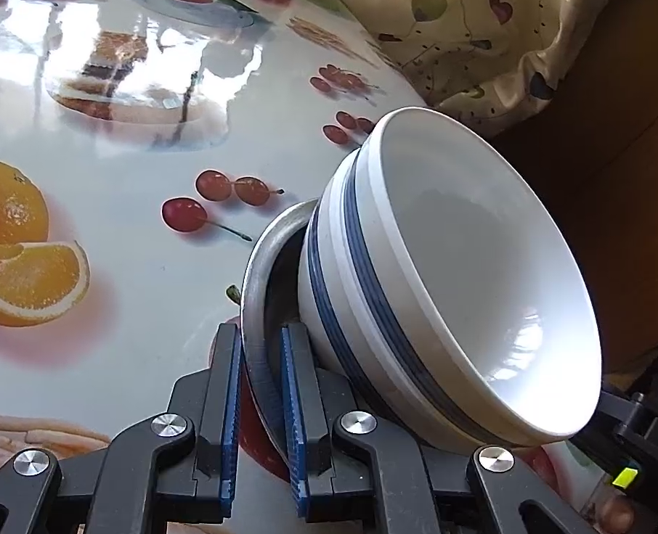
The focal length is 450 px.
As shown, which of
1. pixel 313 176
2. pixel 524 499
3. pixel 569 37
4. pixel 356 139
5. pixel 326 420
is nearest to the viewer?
pixel 524 499

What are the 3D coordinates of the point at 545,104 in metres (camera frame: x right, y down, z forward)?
(0.345, -0.239, 0.603)

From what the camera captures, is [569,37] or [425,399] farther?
[569,37]

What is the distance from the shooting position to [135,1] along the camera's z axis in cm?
24.4

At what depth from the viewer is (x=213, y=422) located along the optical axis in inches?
3.18

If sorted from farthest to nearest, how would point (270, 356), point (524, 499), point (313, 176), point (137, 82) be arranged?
point (313, 176) → point (137, 82) → point (270, 356) → point (524, 499)

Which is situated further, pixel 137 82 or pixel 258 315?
pixel 137 82

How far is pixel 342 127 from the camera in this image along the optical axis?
0.971 feet

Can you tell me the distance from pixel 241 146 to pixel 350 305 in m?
0.155

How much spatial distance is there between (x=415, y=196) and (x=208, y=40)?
0.202 metres

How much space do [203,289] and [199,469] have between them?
0.105 metres

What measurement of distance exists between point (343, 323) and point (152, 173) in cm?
12.8

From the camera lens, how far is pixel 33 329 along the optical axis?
4.77 inches

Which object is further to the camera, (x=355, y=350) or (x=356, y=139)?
(x=356, y=139)

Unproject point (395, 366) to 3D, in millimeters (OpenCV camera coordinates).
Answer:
(15, 21, 94)

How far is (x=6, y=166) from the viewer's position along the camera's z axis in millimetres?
139

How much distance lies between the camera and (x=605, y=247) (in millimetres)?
856

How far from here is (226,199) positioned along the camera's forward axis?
201 millimetres

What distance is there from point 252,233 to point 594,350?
0.151 meters

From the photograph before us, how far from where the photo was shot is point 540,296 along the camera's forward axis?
16.0 cm

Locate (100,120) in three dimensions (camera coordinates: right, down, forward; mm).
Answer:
(-105, -68, 179)

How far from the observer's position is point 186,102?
21.9 centimetres

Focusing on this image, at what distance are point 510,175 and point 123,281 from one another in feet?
0.498
